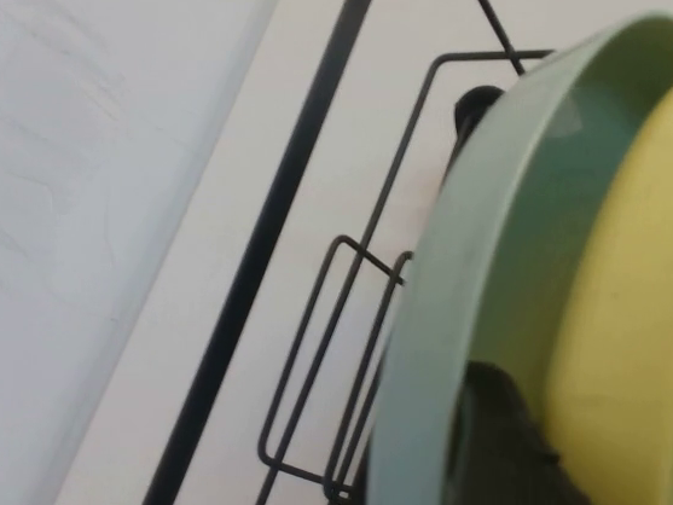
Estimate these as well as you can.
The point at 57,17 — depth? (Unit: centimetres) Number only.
42.9
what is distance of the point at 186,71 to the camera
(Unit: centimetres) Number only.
51.3
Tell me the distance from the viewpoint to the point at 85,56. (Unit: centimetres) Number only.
44.9
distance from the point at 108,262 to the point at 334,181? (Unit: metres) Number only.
0.165
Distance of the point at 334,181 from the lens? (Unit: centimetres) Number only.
43.3
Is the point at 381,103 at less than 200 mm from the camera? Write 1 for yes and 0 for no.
0
